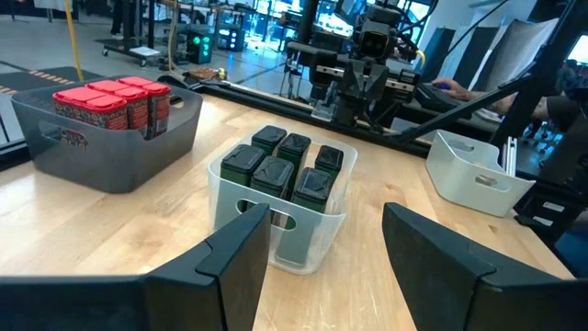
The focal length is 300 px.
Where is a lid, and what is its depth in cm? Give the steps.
Position in the image: (243, 159)
Endpoints: (228, 154), (259, 162)
Span in pixels = sqrt((259 - 228)^2 + (162 - 154)^2) = 32 px
True span ≈ 3.2 cm
Distance from the camera = focal length * true span / span in pixels = 300 * 3.2 / 32 = 30.0 cm
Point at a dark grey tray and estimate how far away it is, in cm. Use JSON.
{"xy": [121, 159], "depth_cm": 31.8}
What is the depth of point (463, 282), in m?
0.060
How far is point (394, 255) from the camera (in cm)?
9.4
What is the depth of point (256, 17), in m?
4.412
